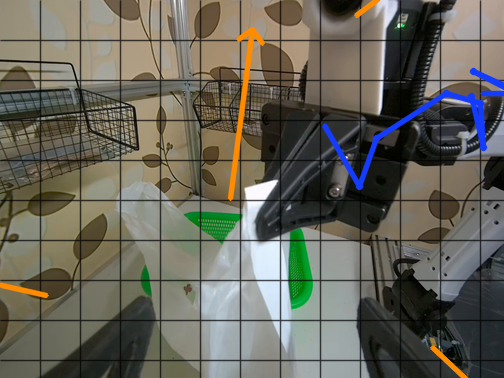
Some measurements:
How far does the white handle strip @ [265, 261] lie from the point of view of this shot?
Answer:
108 millimetres
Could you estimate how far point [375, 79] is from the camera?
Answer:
126 millimetres
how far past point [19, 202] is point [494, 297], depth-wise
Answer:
114 millimetres
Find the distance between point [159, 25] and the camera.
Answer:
621 millimetres
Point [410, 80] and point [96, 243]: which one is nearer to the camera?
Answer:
point [410, 80]
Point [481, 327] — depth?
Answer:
472 millimetres
